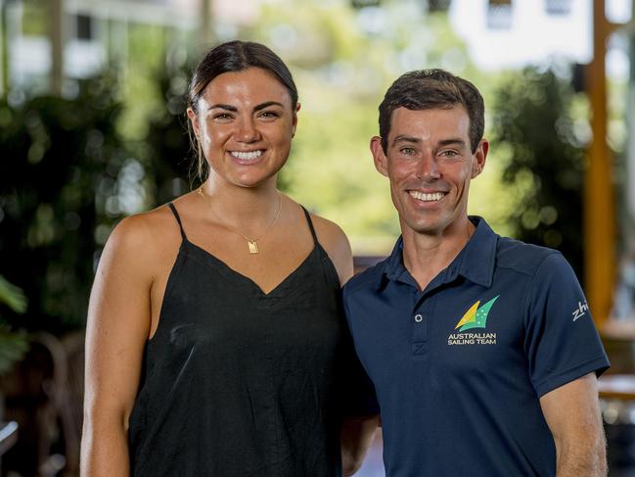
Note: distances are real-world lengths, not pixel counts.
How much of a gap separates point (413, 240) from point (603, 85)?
5738mm

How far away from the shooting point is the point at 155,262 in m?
2.20

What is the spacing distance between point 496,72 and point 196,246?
417 inches

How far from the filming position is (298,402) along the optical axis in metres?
2.24

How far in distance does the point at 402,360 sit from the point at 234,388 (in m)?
0.36

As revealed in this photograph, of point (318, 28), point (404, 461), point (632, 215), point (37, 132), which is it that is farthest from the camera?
point (318, 28)

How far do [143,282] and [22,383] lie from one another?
10.7 feet

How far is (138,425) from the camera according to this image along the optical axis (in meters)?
2.21

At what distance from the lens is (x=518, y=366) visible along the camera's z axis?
6.46 ft

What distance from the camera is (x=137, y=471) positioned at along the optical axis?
222 cm

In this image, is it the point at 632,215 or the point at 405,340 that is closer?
the point at 405,340

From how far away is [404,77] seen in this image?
85.0 inches

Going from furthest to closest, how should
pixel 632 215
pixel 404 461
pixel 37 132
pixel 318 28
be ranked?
pixel 318 28
pixel 632 215
pixel 37 132
pixel 404 461

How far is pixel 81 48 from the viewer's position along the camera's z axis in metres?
8.79

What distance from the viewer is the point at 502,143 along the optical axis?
24.8 feet

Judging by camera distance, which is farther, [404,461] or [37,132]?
[37,132]

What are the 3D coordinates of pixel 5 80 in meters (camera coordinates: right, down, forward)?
(-2.15, -1.08, 7.53)

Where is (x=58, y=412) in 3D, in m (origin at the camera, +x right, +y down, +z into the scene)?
(-1.21, 0.81, 5.12)

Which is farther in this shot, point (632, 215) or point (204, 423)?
point (632, 215)

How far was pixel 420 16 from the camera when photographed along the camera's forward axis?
13.7 m

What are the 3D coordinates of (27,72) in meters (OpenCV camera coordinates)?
(-2.07, -1.18, 7.84)

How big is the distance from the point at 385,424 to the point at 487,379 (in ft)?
0.81

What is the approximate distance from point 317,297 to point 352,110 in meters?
12.8
